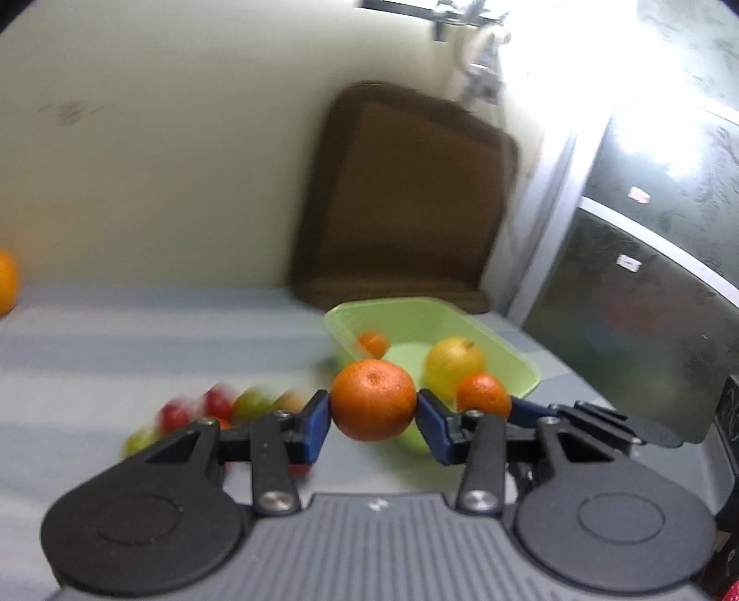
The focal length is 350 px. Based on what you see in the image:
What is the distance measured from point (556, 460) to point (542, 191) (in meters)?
0.64

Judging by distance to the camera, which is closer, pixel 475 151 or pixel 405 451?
pixel 405 451

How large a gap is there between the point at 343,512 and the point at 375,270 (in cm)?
47.2

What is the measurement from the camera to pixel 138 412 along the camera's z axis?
209mm

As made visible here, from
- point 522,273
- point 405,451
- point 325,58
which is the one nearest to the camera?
point 405,451

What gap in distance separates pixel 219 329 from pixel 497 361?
30.0cm

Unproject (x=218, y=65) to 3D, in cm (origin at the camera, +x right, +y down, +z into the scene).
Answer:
(-17.5, -27.7, 27.3)

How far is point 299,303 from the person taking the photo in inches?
17.33

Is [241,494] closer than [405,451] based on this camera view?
Yes

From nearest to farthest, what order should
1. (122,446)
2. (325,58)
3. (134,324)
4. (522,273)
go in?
(122,446) → (134,324) → (325,58) → (522,273)

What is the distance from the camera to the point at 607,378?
510 mm

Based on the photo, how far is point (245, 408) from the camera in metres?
0.23

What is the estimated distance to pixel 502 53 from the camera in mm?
413

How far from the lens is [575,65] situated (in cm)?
46.0

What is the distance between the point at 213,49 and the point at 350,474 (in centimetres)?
43.6

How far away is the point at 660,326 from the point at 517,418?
0.43 meters

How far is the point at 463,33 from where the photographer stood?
0.37 meters

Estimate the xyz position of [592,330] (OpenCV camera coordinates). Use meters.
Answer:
(0.385, 0.024, 0.532)

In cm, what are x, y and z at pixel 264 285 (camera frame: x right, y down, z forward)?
(-15.6, -4.4, 45.7)

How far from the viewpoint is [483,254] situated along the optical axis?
0.63 metres

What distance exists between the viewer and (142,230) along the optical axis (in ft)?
1.09

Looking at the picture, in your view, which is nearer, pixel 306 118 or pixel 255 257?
pixel 306 118

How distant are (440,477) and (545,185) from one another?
568mm
